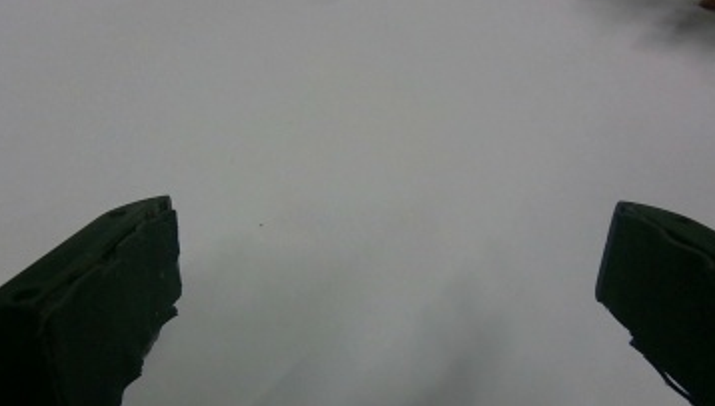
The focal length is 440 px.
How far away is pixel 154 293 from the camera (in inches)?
3.10

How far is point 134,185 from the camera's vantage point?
16.8 cm

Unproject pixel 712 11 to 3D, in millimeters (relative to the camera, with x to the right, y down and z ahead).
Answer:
(317, -172, 392)

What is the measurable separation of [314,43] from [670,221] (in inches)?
8.67

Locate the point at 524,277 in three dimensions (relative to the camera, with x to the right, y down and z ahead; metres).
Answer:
(0.063, 0.028, 0.167)

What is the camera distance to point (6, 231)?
0.146m

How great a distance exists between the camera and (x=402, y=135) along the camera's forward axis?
8.35 inches

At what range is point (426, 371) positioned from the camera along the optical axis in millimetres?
137

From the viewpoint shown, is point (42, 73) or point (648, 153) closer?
point (42, 73)

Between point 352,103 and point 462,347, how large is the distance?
13.2 centimetres

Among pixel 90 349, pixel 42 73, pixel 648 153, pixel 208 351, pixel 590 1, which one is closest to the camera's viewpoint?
pixel 90 349

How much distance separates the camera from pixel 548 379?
14.1cm

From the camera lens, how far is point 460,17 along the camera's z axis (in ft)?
1.019

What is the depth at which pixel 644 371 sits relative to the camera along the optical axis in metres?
0.148

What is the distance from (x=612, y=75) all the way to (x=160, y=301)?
307 mm

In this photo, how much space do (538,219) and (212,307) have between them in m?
0.136

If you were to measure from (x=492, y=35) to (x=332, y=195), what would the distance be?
193 millimetres

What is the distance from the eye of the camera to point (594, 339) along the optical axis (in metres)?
0.154

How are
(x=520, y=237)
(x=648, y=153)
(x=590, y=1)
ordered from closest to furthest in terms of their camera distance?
(x=520, y=237) → (x=648, y=153) → (x=590, y=1)

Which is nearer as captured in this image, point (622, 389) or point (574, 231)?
point (622, 389)

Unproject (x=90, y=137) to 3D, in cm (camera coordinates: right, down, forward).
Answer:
(-11.3, -2.8, 18.0)

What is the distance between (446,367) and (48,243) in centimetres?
14.0

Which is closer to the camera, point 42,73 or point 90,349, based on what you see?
point 90,349
